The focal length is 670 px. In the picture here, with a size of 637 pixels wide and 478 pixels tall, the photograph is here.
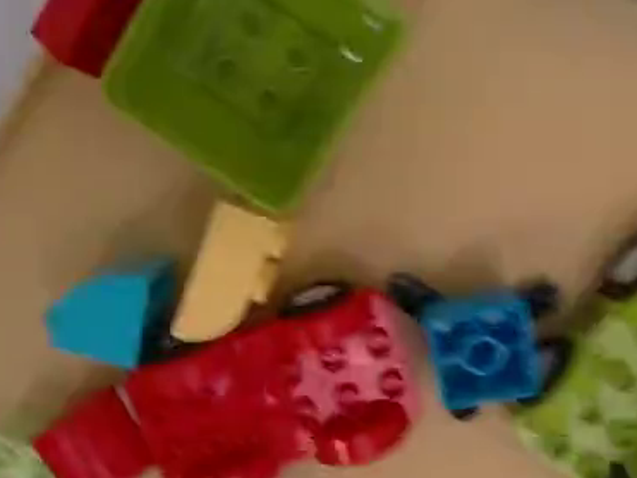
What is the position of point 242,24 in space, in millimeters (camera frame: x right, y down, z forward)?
(-22, -61, 195)

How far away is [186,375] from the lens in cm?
22.3

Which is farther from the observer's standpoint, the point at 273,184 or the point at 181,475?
the point at 181,475

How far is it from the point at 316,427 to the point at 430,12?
0.142m

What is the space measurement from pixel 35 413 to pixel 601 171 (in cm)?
23.2

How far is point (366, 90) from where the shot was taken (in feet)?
0.616

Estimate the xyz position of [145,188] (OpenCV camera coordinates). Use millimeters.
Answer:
(-62, -18, 241)

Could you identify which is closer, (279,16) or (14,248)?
(279,16)

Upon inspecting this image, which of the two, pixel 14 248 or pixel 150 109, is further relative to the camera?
pixel 14 248

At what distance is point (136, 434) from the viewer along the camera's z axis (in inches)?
9.22

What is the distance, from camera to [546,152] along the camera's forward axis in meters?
0.228

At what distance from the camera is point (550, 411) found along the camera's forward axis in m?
0.222

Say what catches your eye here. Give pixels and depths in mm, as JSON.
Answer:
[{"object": "pale yellow block", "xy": [222, 274], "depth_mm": 215}]

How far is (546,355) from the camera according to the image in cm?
22.4

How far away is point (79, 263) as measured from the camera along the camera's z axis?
0.249 meters

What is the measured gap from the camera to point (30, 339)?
258 millimetres

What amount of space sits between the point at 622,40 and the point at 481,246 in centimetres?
8.0

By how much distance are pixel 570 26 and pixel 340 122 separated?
0.291ft
